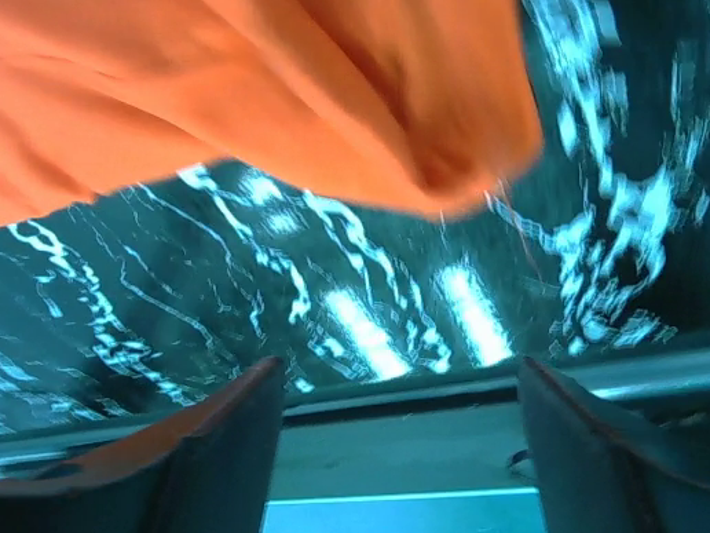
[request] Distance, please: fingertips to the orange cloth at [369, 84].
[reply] 10.1 centimeters
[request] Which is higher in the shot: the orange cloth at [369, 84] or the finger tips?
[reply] the orange cloth at [369, 84]
